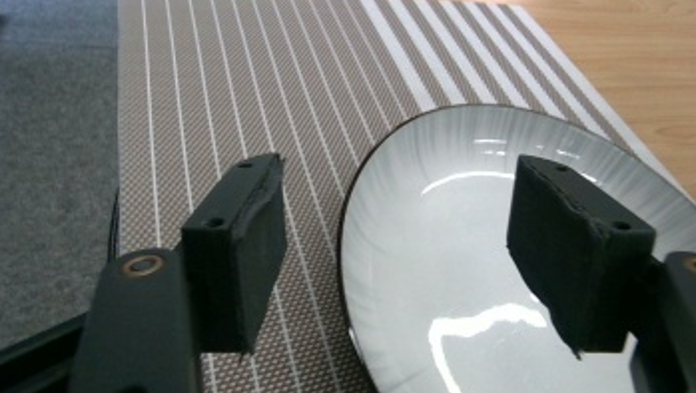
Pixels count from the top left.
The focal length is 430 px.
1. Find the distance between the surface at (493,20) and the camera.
Approx. 0.328 m.
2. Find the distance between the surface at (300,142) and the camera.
Approx. 0.210 m.
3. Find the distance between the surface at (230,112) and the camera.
Approx. 0.212 m.
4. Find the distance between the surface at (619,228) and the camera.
Approx. 0.075 m.
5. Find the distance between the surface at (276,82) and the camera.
Approx. 0.232 m.
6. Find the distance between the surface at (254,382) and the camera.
Approx. 0.142 m.
